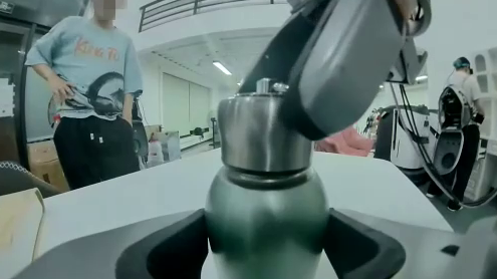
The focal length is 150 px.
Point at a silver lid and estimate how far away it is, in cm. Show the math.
Pixel: (257, 143)
Edge pixels: (265, 93), (265, 172)
Apparent size = 172 − 93 = 79 px
Actual size ≈ 3.5 cm
Depth = focal length × actual size / apparent size = 150 × 3.5 / 79 = 6.6 cm
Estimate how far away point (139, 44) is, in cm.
235.9
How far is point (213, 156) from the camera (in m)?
0.460
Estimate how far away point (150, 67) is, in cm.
298.0
